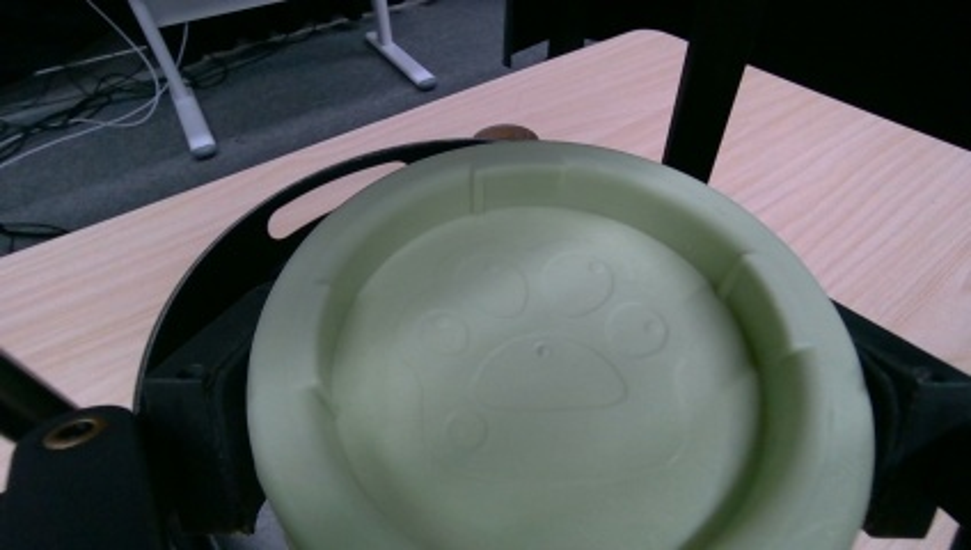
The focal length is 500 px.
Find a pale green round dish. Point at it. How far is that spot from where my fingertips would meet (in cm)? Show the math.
Where the fingertips would meet: at (528, 308), depth ≈ 11.4 cm
Pale green round dish: at (555, 370), depth ≈ 7.2 cm
Ahead = object depth - fingertip depth = 7.2 - 11.4 = -4.2 cm
Right of the fingertips ≈ 0.0 cm
Down from the fingertips ≈ 0.6 cm
Distance = √(ahead² + right² + down²) = √((-4.2)² + 0.0² + 0.6²) = 4.2 cm
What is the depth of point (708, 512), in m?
0.06
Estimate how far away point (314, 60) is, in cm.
194.3
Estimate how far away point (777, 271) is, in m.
0.07
